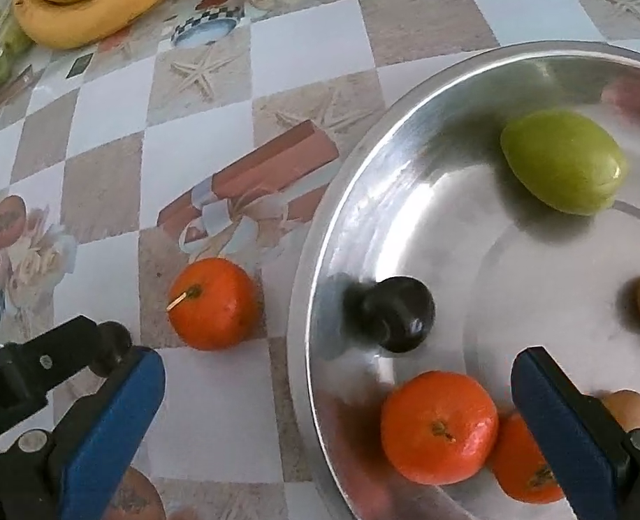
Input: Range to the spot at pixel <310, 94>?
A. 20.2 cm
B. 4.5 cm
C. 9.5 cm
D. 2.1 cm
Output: A. 20.2 cm
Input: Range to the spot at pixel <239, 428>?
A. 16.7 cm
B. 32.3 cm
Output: A. 16.7 cm
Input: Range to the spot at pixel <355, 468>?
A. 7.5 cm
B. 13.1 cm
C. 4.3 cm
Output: B. 13.1 cm
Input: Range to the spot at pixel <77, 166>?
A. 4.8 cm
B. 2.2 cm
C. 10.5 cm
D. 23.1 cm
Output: D. 23.1 cm
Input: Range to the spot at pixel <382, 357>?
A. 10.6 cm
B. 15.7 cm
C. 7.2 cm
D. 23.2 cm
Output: B. 15.7 cm
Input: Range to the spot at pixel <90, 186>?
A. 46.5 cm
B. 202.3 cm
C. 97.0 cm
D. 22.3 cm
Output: D. 22.3 cm
